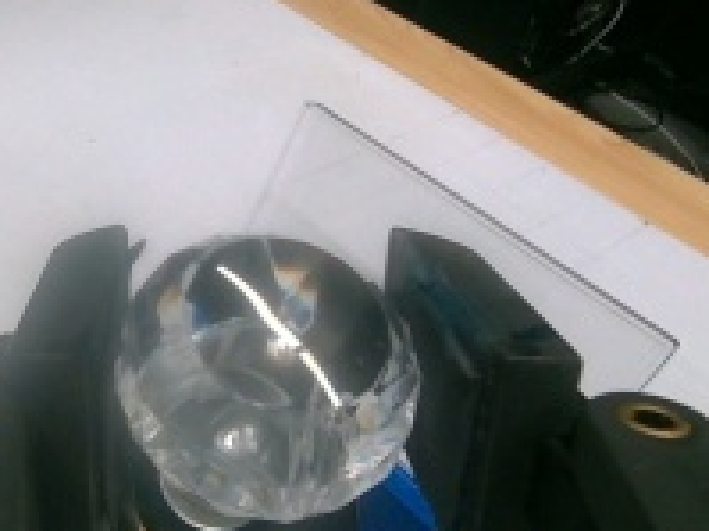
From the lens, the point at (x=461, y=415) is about 8.4 cm away.
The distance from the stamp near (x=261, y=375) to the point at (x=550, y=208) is 35.1 cm.
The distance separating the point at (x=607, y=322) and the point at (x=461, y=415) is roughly 15.5 cm.
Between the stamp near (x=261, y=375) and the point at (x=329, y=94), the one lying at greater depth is the point at (x=329, y=94).
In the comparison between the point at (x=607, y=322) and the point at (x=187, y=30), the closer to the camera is the point at (x=607, y=322).
